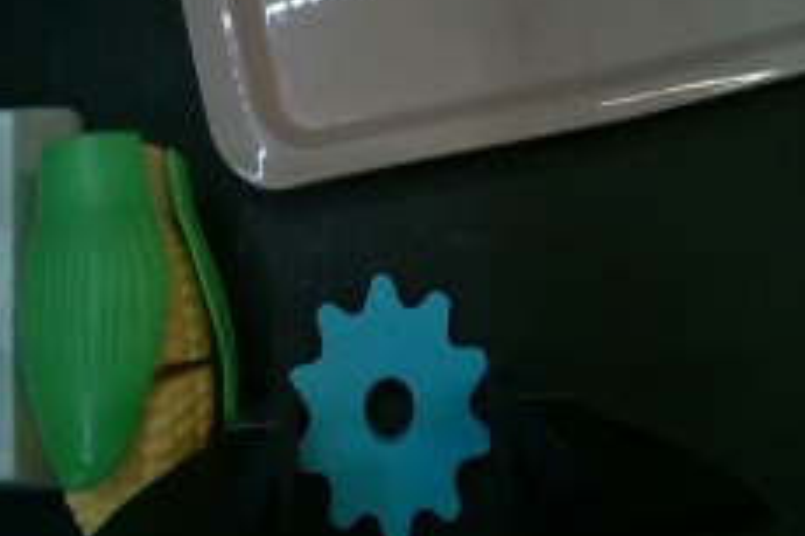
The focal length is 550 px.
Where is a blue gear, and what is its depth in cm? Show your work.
Pixel: (386, 478)
Edges: (314, 414), (468, 407)
Size in pixels = √((468 − 314)² + (414 − 407)²) = 154 px
Actual size ≈ 3.9 cm
Depth = focal length × actual size ÷ size in pixels = 550 × 3.9 ÷ 154 = 13.9 cm
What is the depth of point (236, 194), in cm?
14.6
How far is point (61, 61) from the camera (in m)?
0.146
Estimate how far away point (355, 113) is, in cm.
14.6
